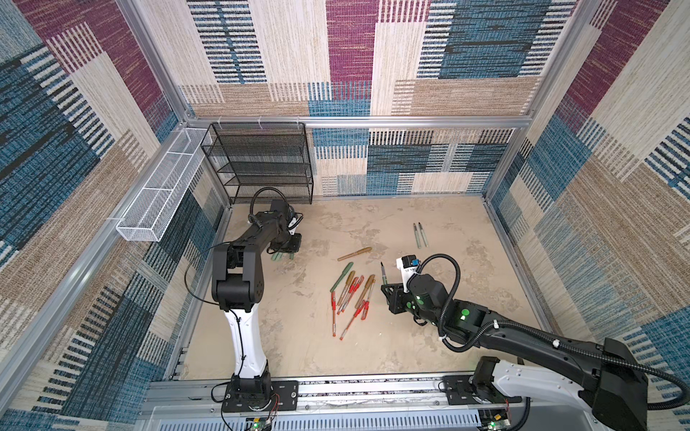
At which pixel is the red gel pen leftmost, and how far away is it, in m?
(333, 299), 0.921 m
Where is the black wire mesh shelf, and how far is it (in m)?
(279, 156), 1.102 m
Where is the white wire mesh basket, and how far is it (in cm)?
(145, 217), 71.5 cm
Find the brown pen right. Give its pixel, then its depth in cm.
(371, 278), 96.7 cm
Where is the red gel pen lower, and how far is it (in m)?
(358, 311), 0.894 m
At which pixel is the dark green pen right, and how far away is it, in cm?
(348, 267), 99.4 cm
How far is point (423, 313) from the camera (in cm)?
63.0
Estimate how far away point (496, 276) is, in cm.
97.7
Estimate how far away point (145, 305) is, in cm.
76.6
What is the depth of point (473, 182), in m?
1.221
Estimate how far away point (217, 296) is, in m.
0.564
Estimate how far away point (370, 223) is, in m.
1.131
